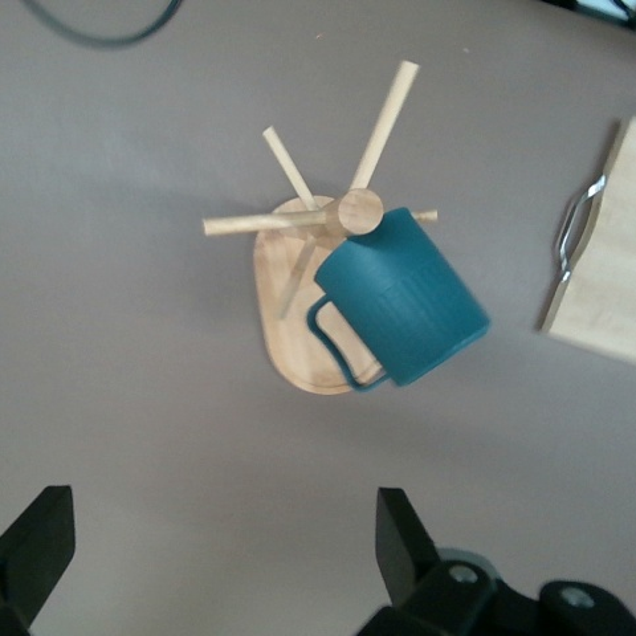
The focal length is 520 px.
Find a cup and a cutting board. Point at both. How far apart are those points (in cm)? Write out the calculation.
Cup: at (390, 281), depth ≈ 30.8 cm
Cutting board: at (607, 310), depth ≈ 55.8 cm
Gap across the image ≈ 30.5 cm
Depth gap = 55.8 - 30.8 = 25.0 cm
Straight-line distance = √(gap across the image² + depth gap²) = √(30.5² + 25.0²) = 39.4 cm
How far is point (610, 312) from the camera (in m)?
0.559
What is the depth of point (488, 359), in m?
0.581
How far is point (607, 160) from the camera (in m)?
0.544
